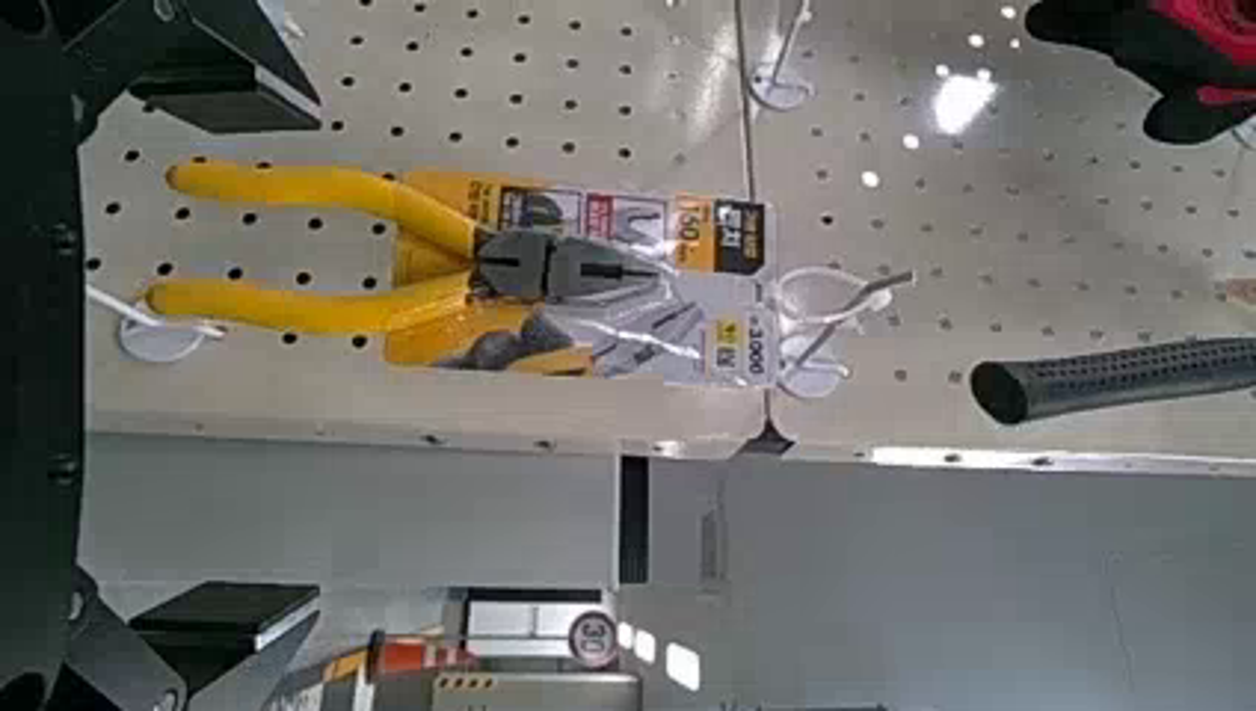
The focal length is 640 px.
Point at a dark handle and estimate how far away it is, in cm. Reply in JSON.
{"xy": [1026, 392], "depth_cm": 20.4}
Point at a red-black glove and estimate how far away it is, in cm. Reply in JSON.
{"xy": [1174, 39], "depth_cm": 29.2}
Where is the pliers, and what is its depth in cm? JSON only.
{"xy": [490, 274], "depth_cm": 20.3}
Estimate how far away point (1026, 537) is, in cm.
98.6
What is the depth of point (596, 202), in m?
0.225
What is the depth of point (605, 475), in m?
0.305
